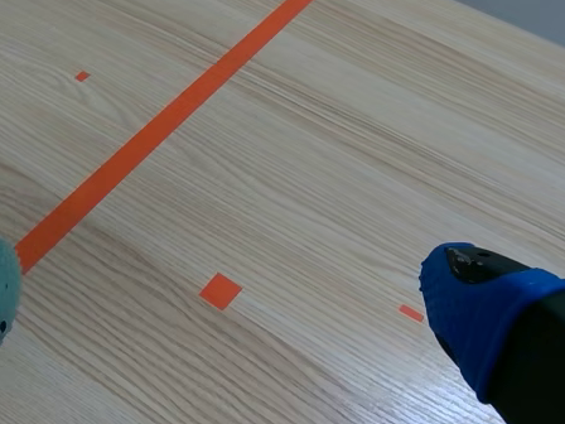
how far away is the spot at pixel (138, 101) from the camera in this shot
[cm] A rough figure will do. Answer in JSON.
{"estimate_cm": 38}
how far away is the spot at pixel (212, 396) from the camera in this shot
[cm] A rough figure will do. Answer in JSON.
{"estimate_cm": 27}
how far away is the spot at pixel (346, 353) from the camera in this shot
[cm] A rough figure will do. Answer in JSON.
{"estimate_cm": 29}
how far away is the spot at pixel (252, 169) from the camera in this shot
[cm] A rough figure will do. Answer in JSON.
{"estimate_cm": 36}
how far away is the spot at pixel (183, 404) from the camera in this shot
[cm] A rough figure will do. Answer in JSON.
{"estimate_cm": 26}
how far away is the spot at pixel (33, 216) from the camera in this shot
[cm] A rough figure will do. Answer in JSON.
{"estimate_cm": 32}
